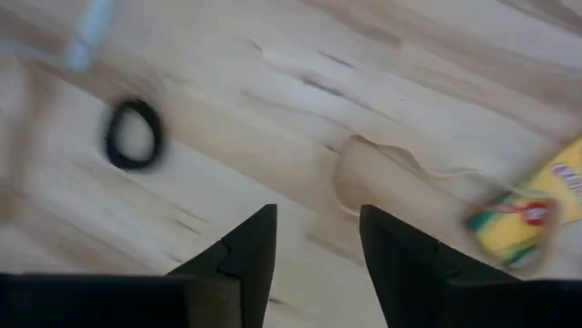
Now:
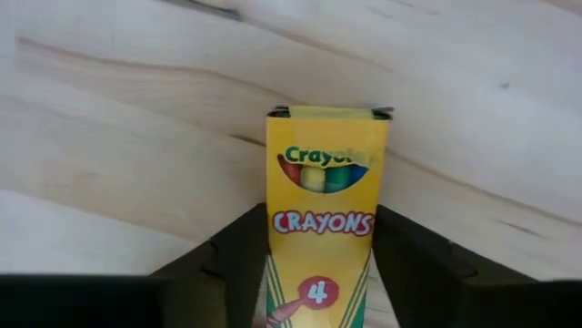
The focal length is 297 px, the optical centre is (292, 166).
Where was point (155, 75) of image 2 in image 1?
[309, 119]
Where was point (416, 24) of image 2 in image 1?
[422, 114]
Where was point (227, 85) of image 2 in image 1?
[338, 127]
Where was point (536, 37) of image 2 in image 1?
[477, 127]
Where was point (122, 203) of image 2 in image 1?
[276, 173]
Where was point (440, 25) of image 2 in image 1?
[433, 116]
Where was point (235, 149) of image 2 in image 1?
[335, 156]
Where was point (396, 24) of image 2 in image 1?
[413, 113]
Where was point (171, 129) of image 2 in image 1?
[309, 143]
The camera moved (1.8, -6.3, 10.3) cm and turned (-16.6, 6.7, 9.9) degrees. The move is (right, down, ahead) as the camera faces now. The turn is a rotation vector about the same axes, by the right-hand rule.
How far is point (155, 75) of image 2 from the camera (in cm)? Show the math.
Match in image 1: (309, 119)
Lens distortion: small
Corrected for the turn = (309, 119) rotated by (16.6, -6.7, -9.9) degrees = (257, 25)
Shift in x = 257 - 155 = 102 px
Pixels from centre = 257 - 292 = -35 px
Depth = (focal length * move right - pixels from centre * move ahead) / shift = (297 * 1.8 - (-35) * 10.3) / 102 = (534.6 - (-360.5)) / 102 = 895.1 / 102 = 8.8 cm
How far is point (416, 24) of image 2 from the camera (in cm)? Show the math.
Match in image 1: (422, 114)
Lens distortion: small
Corrected for the turn = (422, 114) rotated by (16.6, -6.7, -9.9) degrees = (375, 2)
Shift in x = 375 - 416 = -41 px
Pixels from centre = 375 - 292 = 83 px
Depth = (focal length * move right - pixels from centre * move ahead) / shift = (297 * 1.8 - 83 * 10.3) / (-41) = (534.6 - 854.9) / (-41) = -320.3 / (-41) = 7.8 cm
